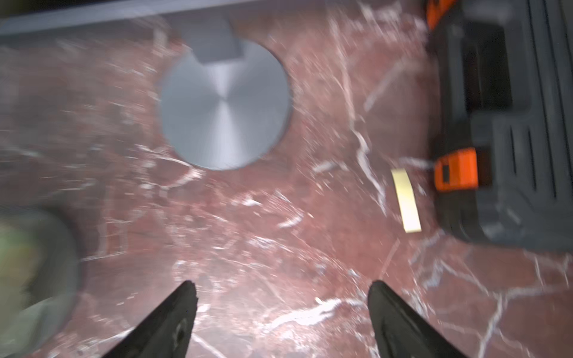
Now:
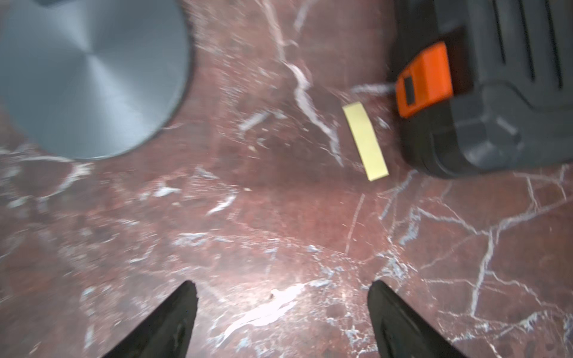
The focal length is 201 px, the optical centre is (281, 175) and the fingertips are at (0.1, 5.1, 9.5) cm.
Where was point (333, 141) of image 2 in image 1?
[381, 194]
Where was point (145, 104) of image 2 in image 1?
[251, 140]
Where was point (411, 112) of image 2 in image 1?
[445, 188]
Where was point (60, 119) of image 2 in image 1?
[192, 137]
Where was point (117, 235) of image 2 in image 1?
[210, 227]
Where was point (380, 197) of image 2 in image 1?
[411, 246]
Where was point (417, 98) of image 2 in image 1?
[451, 180]
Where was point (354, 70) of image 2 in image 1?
[403, 147]
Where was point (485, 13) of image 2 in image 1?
[505, 140]
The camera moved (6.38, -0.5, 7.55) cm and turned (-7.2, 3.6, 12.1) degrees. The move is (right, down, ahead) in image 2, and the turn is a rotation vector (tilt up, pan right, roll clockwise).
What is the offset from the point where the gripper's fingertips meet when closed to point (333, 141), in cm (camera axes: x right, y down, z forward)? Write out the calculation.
Match in image 1: (381, 194)
Lens distortion: small
Without the rotation = (381, 194) rotated by (7.2, -3.6, -12.1) degrees = (365, 149)
Parallax in x = 365 - 333 = 32 px
Pixels from centre = 365 - 281 = 84 px
Depth = (focal length * move right - pixels from centre * move ahead) / parallax = (201 * 6.38 - 84 * 7.55) / 32 = (1282.38 - 634.2) / 32 = 648.18 / 32 = 20.3 cm
Right of the camera ~ 5.2 cm
Down from the camera ~ -3.2 cm
Offset = (right, down, depth) - fingertips = (5.2, -3.2, 20.3) - (0.1, 5.1, 9.5) = (5.1, -8.3, 10.8) cm
Is that point where the fingertips would close? no
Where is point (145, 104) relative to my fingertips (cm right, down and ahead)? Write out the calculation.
Match in image 1: (251, 140)
Lens distortion: small
Without the rotation = (251, 140) rotated by (7.2, -3.6, -12.1) degrees = (227, 122)
Parallax in x = 227 - 145 = 82 px
Pixels from centre = 227 - 281 = -54 px
Depth = (focal length * move right - pixels from centre * move ahead) / parallax = (201 * 6.38 - (-54) * 7.55) / 82 = (1282.38 - (-407.7)) / 82 = 1690.08 / 82 = 20.6 cm
Right of the camera ~ -14.0 cm
Down from the camera ~ -6.8 cm
Offset = (right, down, depth) - fingertips = (-14.0, -6.8, 20.6) - (0.1, 5.1, 9.5) = (-14.1, -11.9, 11.1) cm
Is that point where the fingertips would close? no
